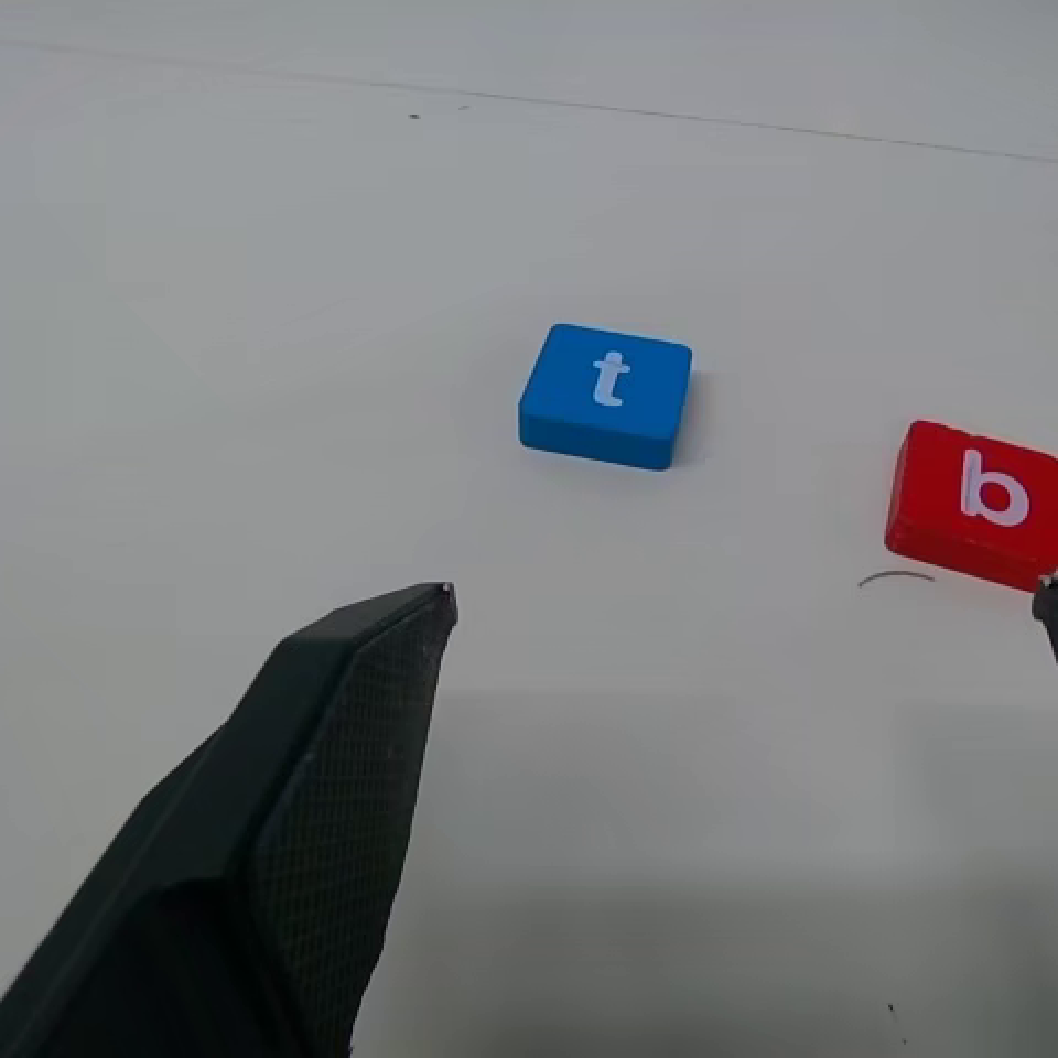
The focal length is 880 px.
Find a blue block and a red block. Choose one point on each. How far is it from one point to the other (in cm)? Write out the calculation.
Blue block: at (605, 397), depth: about 17.3 cm
Red block: at (975, 501), depth: about 16.9 cm
Gap across the image: about 7.5 cm
Depth gap = 17.3 - 16.9 = 0.4 cm
Distance = sqrt(gap across the image^2 + depth gap^2) = sqrt(7.5^2 + 0.4^2) = 7.5 cm
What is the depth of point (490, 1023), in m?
0.10
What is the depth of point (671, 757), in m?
0.13
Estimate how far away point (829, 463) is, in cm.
18.6
